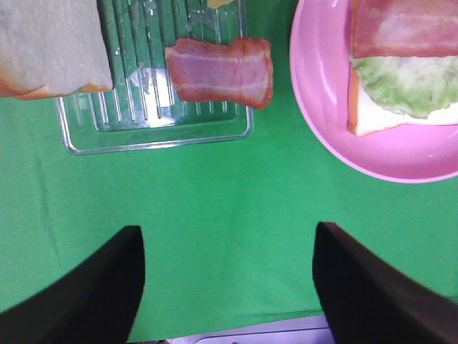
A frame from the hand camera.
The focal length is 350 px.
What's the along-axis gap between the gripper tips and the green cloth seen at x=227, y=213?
Around 17.9 cm forward.
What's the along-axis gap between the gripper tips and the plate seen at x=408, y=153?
Around 18.1 cm forward.
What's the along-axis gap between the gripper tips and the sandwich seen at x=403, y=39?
Around 16.9 cm forward.
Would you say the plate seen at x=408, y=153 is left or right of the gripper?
Right, as far as I can tell.
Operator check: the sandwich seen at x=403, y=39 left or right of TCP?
Right, I think.
